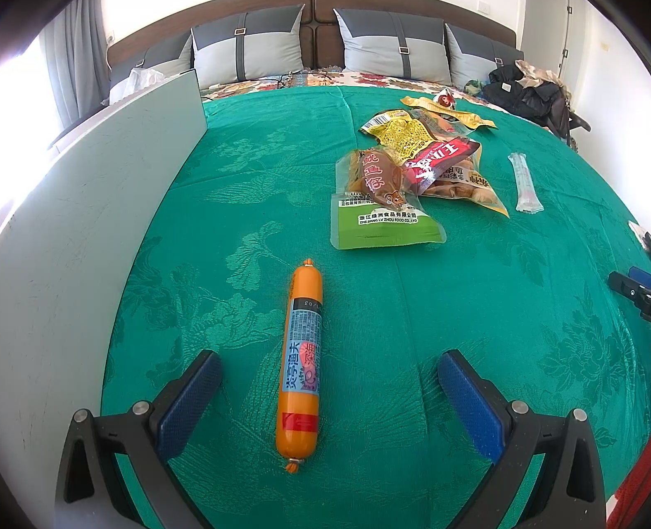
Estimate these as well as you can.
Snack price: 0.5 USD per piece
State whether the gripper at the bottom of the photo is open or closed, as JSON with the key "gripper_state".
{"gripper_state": "open"}
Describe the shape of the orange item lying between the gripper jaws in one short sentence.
It is a long, thin cylinder with pinched ends.
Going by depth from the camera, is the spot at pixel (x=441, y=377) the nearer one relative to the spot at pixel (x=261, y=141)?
Yes
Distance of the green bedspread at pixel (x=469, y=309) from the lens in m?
0.124
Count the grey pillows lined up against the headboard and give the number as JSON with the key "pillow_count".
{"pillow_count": 4}
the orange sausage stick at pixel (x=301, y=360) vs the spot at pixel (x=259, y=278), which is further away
spot at pixel (x=259, y=278)
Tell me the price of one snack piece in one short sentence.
One snack piece costs 0.5 USD.
